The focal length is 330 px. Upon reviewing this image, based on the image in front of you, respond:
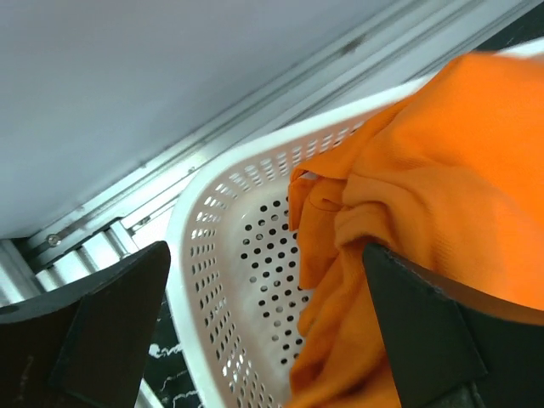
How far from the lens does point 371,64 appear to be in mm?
313

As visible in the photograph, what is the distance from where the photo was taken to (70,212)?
12.10 inches

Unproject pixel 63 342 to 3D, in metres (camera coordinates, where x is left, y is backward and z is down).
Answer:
(0.047, -0.073, 0.030)

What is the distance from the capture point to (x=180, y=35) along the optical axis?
0.18 metres

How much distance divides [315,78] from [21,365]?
30.9 centimetres

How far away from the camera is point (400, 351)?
0.11 meters

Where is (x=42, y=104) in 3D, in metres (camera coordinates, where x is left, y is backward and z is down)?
(0.118, -0.168, -0.053)

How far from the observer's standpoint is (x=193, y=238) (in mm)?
229

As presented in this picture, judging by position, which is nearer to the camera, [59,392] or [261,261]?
[59,392]

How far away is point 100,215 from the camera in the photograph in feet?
0.99

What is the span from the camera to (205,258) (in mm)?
251

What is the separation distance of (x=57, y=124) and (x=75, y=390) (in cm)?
16.4

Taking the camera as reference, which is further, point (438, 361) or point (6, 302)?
point (6, 302)

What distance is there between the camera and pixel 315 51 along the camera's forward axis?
12.54 inches

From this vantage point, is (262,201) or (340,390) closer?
(340,390)

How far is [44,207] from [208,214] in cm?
14.3

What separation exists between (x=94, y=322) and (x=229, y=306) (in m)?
0.20
